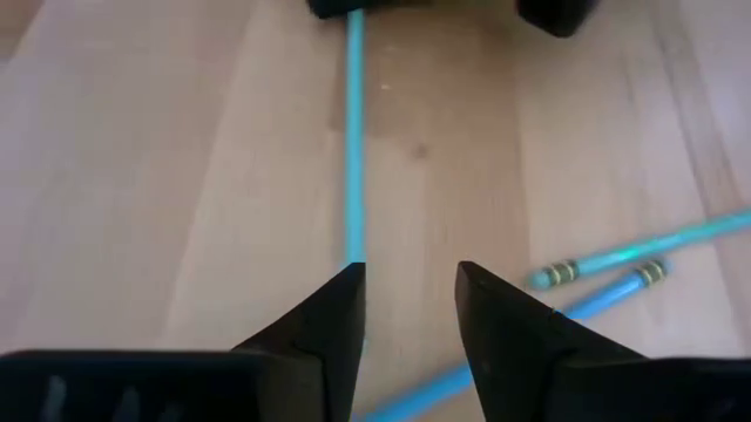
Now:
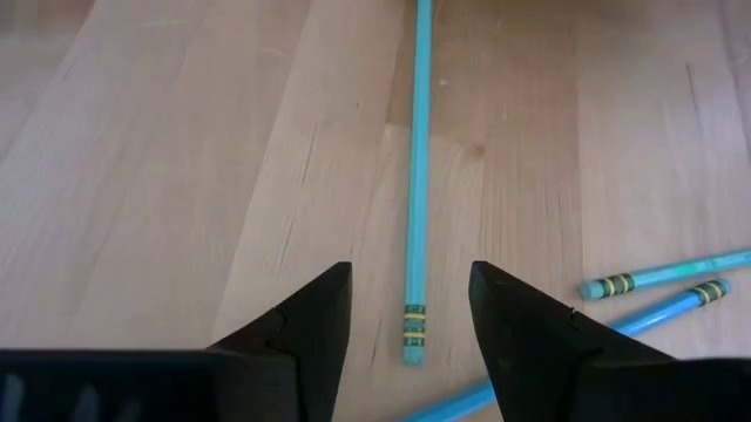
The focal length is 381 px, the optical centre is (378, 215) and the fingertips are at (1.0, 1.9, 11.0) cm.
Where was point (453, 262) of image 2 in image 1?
[398, 255]
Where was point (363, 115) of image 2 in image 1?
[305, 124]
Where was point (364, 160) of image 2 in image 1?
[309, 165]
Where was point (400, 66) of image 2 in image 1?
[339, 75]
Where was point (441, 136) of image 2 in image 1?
[382, 138]
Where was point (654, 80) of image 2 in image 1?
[593, 78]
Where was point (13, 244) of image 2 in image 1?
out of view
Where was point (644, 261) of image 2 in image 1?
[589, 249]
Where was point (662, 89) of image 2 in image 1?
[601, 86]
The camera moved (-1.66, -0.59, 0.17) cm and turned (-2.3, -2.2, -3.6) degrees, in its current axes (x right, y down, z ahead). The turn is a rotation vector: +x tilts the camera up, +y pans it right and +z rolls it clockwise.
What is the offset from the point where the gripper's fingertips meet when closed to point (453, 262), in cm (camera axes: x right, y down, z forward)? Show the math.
Match in image 1: (398, 255)
Lens distortion: small
Without the rotation = (398, 255) rotated by (2.3, 2.2, 3.6) degrees = (411, 241)
Shift in x = 411 − 453 = -42 px
Pixels from centre = 411 − 378 = 33 px
Depth = (focal length × move right − pixels from centre × move ahead) / shift = (381 × (-1.66) − 33 × 0.17) / (-42) = (-632.46 − 5.61) / (-42) = -638.07 / (-42) = 15.2 cm
Right of the camera = (x − centre x) × depth / focal length = (453 − 378) × 15.2 / 381 = 3.0 cm
Down from the camera = (y − centre y) × depth / focal length = (262 − 215) × 15.2 / 381 = 1.9 cm
From the fingertips = (right, down, depth) − fingertips = (3.0, 1.9, 15.2) − (1.0, 1.9, 11.0) = (2.0, 0.0, 4.2) cm
If I closed now, would that point be between the fingertips? no
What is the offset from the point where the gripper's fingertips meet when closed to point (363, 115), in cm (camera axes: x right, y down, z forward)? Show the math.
Match in image 1: (305, 124)
Lens distortion: small
Without the rotation = (305, 124) rotated by (2.3, 2.2, 3.6) degrees = (326, 104)
Shift in x = 326 − 363 = -37 px
Pixels from centre = 326 − 378 = -52 px
Depth = (focal length × move right − pixels from centre × move ahead) / shift = (381 × (-1.66) − (-52) × 0.17) / (-37) = (-632.46 − (-8.84)) / (-37) = -623.62 / (-37) = 16.9 cm
Right of the camera = (x − centre x) × depth / focal length = (363 − 378) × 16.9 / 381 = -0.7 cm
Down from the camera = (y − centre y) × depth / focal length = (115 − 215) × 16.9 / 381 = -4.4 cm
From the fingertips = (right, down, depth) − fingertips = (-0.7, -4.4, 16.9) − (1.0, 1.9, 11.0) = (-1.7, -6.3, 5.9) cm
If I closed now, would that point be between the fingertips? no
